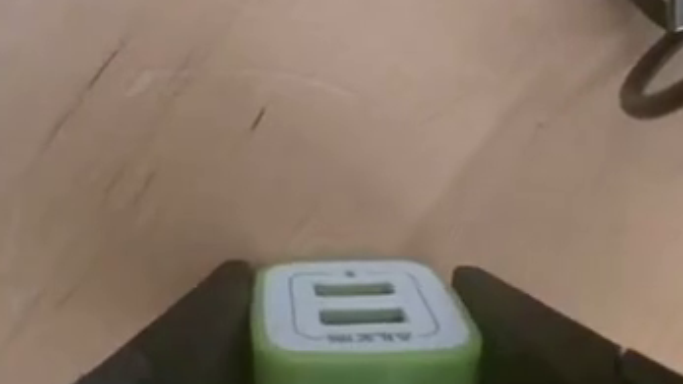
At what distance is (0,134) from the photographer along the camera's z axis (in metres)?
0.086

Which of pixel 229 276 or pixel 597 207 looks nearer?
pixel 229 276

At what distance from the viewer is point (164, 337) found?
0.242 feet

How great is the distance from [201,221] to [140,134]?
0.65 inches

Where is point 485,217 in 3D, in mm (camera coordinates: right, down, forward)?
(24, 4, 112)

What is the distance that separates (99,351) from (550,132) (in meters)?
0.083

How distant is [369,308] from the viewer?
89mm

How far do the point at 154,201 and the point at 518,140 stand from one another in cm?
6.0

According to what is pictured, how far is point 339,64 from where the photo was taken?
9.6cm

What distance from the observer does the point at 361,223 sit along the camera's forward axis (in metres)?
0.106

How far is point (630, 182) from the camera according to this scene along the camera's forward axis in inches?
4.62

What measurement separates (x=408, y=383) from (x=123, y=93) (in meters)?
0.055

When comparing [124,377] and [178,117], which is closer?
[124,377]

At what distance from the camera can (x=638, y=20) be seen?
0.351ft

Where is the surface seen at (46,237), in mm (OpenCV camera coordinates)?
(-44, 7, 92)

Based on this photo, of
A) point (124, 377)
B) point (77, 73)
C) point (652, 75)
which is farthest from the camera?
point (652, 75)

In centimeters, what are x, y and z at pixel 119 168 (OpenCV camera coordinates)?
(-3.3, -0.3, 9.2)

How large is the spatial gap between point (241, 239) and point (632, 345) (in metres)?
0.083

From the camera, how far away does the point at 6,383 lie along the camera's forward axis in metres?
0.098

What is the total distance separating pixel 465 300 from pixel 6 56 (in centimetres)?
7.2

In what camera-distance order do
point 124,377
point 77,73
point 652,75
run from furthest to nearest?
point 652,75, point 77,73, point 124,377

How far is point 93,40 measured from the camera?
0.085 metres

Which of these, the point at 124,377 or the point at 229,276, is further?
the point at 229,276
